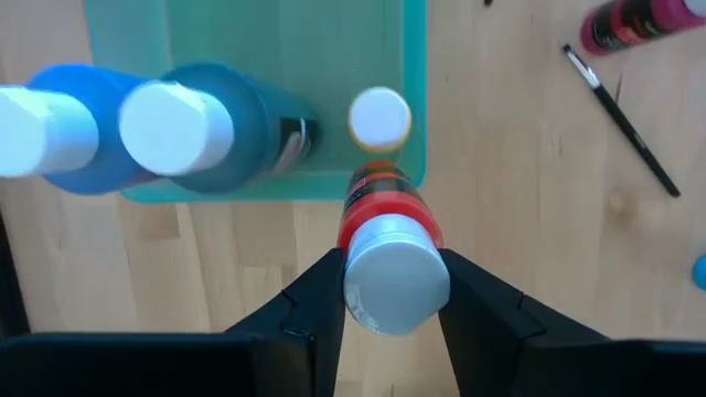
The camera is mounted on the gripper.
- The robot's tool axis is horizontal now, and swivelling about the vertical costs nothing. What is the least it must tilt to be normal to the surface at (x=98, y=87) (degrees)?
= 59
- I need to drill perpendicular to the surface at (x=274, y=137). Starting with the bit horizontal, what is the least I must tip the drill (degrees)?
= 7
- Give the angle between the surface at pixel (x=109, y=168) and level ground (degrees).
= 29
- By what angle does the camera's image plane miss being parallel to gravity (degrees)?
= 79
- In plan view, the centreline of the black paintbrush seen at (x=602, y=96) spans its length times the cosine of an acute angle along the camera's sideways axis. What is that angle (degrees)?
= 50
